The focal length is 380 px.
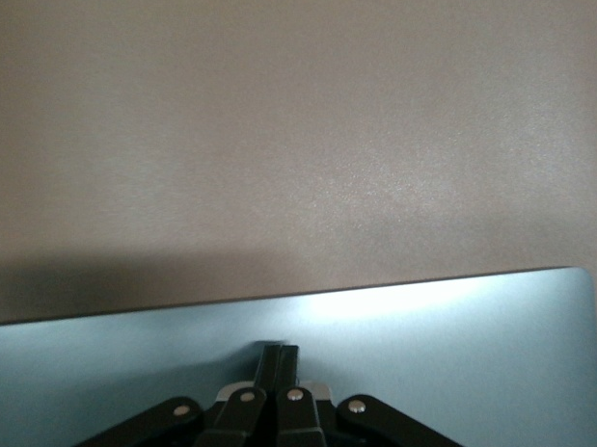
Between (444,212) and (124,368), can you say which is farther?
(444,212)

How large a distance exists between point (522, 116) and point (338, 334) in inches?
6.09

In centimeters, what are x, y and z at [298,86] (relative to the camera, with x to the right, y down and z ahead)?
(0.0, -6.9, 18.7)

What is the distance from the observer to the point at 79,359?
0.164 metres

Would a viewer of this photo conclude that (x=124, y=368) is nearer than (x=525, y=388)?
Yes

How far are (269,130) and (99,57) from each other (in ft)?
0.280

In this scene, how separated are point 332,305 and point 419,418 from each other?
0.072m

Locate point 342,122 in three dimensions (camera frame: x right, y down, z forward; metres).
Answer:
(0.022, -0.051, 0.189)

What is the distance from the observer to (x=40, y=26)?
0.567 ft

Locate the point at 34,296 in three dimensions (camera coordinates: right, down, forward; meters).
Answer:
(-0.119, 0.033, 0.168)

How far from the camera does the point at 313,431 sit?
0.303 ft

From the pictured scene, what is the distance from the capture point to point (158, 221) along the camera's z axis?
176 millimetres

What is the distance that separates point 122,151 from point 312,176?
0.090 meters

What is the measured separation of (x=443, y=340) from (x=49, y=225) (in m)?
0.195

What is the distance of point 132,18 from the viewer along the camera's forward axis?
17.8 centimetres

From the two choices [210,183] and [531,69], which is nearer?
[210,183]

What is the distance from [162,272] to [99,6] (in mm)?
128

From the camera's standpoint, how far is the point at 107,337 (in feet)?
0.544

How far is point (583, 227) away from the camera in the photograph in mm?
204

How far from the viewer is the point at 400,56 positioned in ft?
0.637

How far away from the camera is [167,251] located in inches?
6.92
